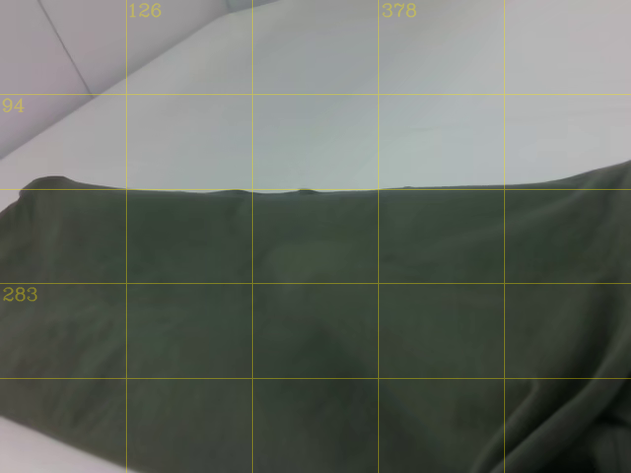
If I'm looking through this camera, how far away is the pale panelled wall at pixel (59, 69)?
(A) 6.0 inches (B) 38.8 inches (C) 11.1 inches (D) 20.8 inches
B

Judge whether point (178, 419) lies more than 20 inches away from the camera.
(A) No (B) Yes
A

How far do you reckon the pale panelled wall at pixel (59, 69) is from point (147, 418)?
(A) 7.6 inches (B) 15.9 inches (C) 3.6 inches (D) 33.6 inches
D

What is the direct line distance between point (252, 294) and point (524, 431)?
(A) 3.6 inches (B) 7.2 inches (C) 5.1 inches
B

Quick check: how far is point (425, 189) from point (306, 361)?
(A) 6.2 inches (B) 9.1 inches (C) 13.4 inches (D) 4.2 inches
A

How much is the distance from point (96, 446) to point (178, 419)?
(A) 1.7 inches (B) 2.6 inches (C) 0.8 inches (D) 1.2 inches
A

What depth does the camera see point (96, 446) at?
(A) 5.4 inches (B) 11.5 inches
B

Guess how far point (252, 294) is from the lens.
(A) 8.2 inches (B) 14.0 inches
B

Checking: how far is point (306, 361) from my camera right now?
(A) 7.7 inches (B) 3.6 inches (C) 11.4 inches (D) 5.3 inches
C

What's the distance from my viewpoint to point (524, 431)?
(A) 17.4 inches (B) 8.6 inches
B

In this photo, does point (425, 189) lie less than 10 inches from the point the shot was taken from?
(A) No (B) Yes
A

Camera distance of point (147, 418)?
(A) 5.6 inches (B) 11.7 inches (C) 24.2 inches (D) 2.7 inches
B

